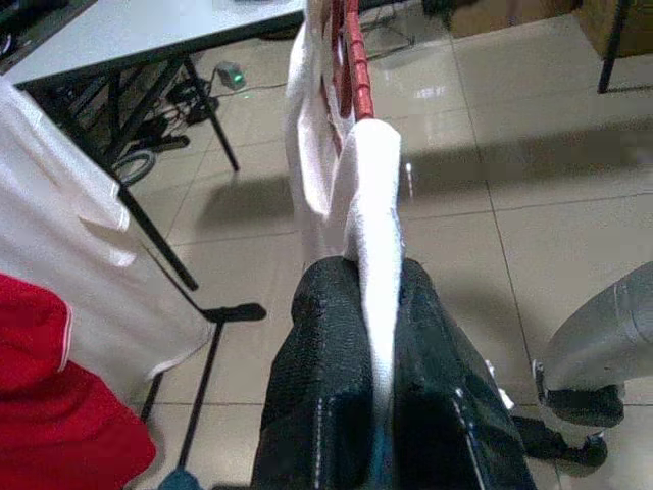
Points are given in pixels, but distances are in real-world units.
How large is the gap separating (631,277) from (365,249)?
458 mm

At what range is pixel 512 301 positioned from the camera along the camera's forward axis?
1005 mm

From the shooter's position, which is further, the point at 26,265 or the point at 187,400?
the point at 187,400

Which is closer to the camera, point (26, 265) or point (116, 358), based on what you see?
point (26, 265)

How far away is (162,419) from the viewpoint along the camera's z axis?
100.7 centimetres

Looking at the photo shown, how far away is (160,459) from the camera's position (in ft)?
3.087

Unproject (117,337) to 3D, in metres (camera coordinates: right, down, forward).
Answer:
(-0.450, 0.195, 0.876)

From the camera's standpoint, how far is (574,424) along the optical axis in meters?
0.559

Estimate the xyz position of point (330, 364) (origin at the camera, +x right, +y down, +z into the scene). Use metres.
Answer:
(0.000, 0.017, 0.060)

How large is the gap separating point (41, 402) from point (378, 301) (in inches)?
28.76

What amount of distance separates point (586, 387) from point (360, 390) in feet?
1.907

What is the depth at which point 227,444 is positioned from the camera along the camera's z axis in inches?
36.71

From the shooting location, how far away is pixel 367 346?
65 mm

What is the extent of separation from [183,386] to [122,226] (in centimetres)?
51.7

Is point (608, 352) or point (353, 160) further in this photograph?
point (608, 352)

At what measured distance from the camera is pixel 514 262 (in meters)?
1.077

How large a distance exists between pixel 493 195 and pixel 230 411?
3.107 ft

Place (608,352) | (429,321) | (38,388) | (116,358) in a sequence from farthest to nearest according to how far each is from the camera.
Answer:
1. (116,358)
2. (38,388)
3. (608,352)
4. (429,321)

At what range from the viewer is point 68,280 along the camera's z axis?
752mm

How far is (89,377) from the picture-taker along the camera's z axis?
2.216ft

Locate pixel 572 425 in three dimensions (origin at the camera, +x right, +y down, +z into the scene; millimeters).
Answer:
(346, 255, 586)

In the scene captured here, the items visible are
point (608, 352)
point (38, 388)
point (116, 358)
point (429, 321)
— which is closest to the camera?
point (429, 321)

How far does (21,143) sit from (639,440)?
1.165 m
